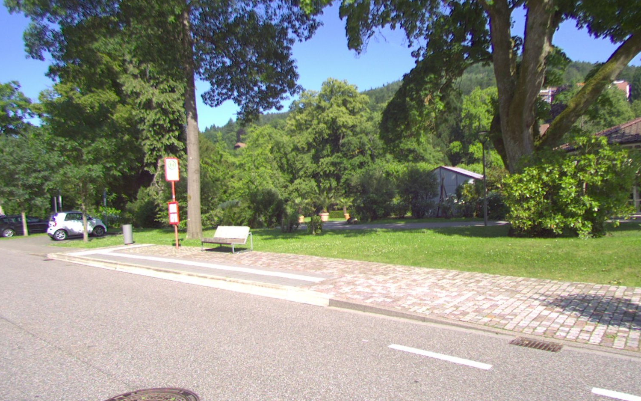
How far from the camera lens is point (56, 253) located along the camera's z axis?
17.0 metres

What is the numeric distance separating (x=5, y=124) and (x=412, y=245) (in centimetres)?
5387

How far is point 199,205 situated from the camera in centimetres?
1820

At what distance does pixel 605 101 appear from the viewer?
1199 centimetres

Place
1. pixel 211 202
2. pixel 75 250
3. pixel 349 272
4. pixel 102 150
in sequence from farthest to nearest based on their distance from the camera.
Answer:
pixel 211 202
pixel 102 150
pixel 75 250
pixel 349 272

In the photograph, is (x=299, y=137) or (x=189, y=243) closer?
(x=189, y=243)

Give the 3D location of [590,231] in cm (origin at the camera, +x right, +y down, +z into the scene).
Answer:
(679, 75, 1050)

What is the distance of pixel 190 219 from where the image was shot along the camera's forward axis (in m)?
22.4

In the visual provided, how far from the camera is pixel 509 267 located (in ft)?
28.1

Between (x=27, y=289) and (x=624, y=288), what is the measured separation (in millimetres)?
11549

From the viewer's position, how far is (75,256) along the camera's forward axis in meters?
14.9

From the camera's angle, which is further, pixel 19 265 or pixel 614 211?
pixel 19 265

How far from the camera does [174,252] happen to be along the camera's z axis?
1423 centimetres

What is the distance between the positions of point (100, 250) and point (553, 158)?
1580cm

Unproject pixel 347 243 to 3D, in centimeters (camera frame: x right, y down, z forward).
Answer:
(87, 132, 1332)

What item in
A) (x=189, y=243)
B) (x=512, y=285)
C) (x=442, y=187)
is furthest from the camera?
(x=442, y=187)

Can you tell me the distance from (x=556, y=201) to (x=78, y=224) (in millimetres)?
23872

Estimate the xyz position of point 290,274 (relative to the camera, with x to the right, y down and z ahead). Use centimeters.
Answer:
(-63, 151, 902)

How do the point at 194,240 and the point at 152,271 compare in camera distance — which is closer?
the point at 152,271

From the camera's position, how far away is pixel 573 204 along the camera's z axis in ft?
35.1

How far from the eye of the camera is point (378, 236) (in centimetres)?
1507

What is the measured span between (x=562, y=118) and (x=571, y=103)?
453 mm

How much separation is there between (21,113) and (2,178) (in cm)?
2747
